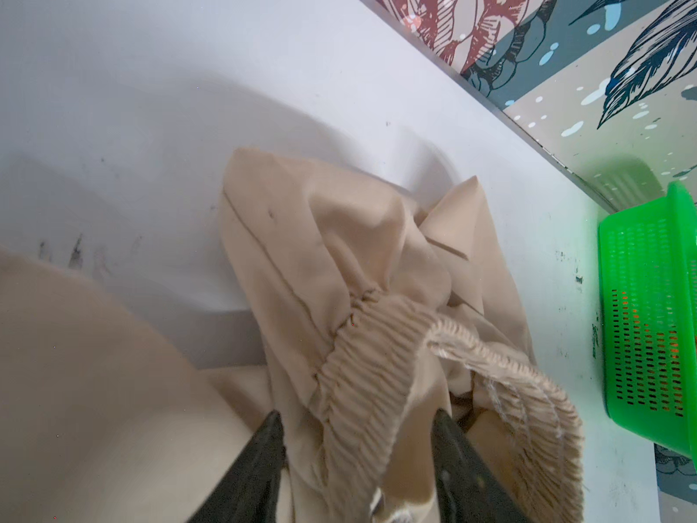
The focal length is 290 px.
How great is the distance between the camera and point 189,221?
5.79 inches

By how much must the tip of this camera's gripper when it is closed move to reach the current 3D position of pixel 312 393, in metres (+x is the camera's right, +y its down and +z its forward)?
(-0.014, -0.005, 0.011)

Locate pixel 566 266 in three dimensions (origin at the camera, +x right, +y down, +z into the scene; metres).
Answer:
(0.305, 0.006, 0.402)

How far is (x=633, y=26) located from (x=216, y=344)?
17.32 inches

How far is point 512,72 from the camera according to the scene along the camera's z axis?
1.069 feet

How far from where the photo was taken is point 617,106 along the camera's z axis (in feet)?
1.191

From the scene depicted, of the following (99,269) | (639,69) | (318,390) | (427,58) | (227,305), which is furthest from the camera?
(639,69)

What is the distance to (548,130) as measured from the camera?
0.405 metres

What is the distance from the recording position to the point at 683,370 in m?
0.354

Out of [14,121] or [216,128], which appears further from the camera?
[216,128]

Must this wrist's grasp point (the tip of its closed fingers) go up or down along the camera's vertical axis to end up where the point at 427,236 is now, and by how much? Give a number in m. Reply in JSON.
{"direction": "up", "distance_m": 0.066}

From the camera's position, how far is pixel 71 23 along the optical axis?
0.128 meters

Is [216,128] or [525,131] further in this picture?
[525,131]

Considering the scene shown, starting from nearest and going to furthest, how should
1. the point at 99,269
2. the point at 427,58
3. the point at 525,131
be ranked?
the point at 99,269
the point at 427,58
the point at 525,131

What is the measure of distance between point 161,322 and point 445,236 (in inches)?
6.93

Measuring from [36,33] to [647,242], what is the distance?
637mm

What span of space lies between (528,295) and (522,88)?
0.232 meters

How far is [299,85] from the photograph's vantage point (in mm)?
188

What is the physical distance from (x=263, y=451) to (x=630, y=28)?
1.439 feet

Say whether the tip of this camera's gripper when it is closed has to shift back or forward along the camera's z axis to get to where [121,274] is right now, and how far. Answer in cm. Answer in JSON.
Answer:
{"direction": "forward", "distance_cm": 3.6}

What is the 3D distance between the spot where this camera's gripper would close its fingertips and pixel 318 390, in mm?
18

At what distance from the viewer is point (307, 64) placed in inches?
7.59

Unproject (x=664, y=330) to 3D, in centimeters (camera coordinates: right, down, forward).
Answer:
(42.2, 8.6, 38.2)

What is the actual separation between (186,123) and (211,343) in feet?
0.344

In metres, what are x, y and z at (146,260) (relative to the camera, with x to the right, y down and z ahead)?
(-0.092, 0.000, 0.136)

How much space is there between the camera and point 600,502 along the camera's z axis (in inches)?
15.42

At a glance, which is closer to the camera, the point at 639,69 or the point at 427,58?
the point at 427,58
